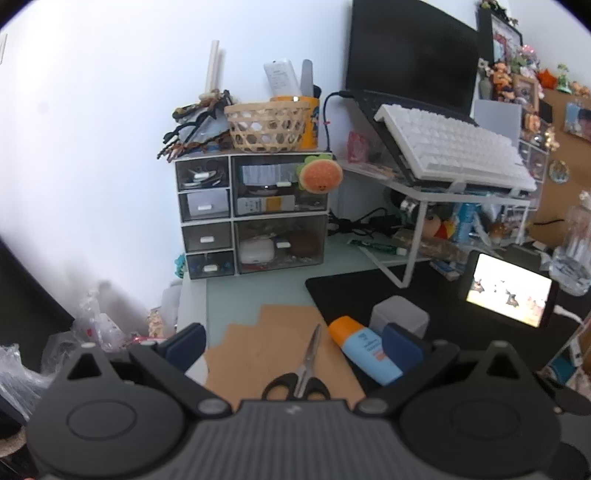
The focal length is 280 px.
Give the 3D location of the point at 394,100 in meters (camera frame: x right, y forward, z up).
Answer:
(0.193, 0.430, 0.304)

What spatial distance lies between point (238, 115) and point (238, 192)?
112 millimetres

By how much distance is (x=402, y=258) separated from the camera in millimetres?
489

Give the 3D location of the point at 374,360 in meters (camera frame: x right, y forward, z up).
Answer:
(0.079, 0.246, -0.098)

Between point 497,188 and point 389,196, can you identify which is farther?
point 389,196

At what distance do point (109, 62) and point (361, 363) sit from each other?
640 millimetres

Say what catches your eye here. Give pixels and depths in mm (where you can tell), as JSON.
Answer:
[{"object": "grey box", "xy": [399, 318]}, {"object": "orange cap", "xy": [345, 329], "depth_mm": 285}, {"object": "wicker basket", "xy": [266, 126], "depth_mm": 315}]

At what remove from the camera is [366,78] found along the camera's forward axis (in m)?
0.410

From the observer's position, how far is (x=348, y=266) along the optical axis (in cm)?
46.2

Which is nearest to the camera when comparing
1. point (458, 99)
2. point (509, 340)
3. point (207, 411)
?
point (207, 411)

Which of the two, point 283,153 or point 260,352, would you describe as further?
point 283,153

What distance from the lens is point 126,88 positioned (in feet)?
1.190

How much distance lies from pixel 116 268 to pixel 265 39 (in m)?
0.573

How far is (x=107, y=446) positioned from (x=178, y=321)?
0.312 m

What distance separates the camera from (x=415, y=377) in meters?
0.069

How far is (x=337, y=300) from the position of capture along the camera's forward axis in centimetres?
37.5

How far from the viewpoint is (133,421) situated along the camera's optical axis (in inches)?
1.86

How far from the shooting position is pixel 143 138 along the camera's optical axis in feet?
1.384
